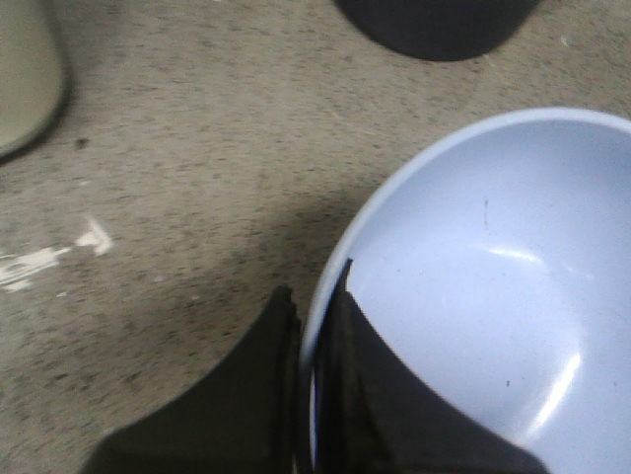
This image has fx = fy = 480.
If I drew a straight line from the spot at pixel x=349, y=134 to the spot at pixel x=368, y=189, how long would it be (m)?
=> ~0.037 m
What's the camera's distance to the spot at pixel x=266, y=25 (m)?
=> ~0.316 m
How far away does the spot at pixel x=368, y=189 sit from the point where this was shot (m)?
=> ~0.287 m
